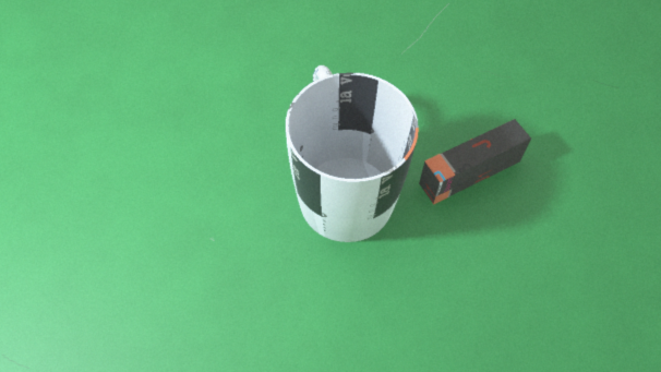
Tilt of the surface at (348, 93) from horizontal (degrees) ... 88
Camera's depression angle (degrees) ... 61
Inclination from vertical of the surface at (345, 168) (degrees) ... 90
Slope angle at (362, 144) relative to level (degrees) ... 85
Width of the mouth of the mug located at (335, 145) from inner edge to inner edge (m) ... 0.083
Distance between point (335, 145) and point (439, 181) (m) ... 0.087
